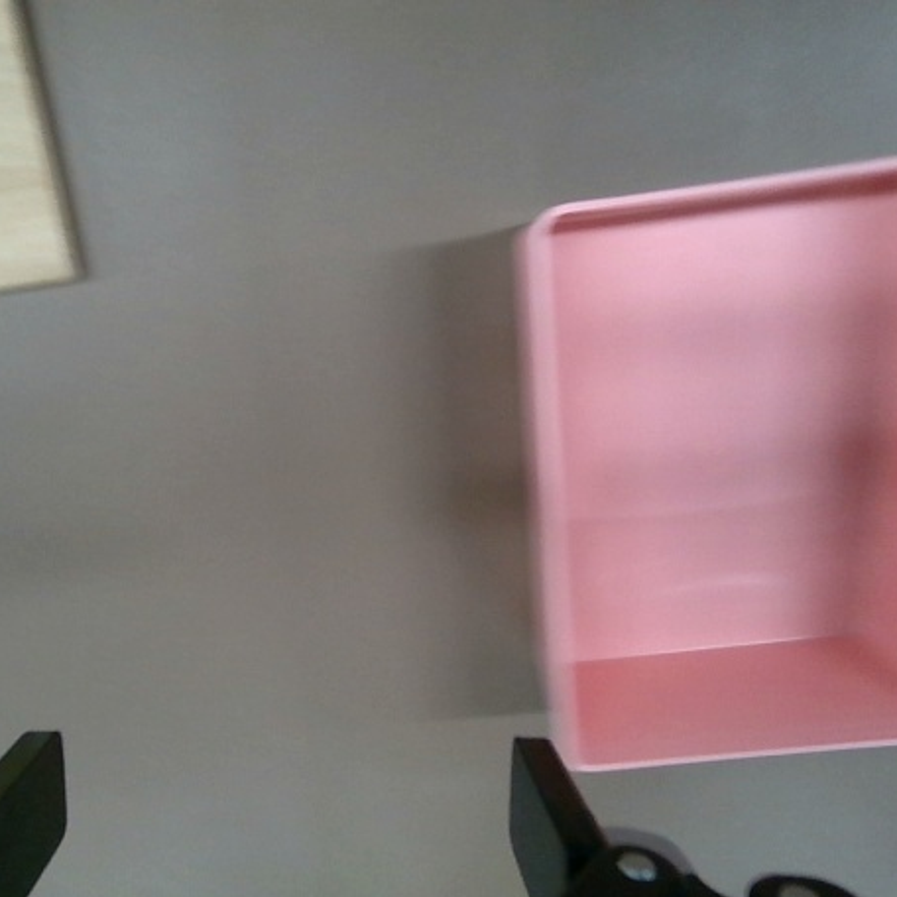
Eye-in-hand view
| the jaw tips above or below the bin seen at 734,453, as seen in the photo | below |
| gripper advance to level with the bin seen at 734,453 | 32.6 cm |
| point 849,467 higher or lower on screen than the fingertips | higher |
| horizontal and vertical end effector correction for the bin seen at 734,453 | right 26.4 cm, up 3.6 cm |
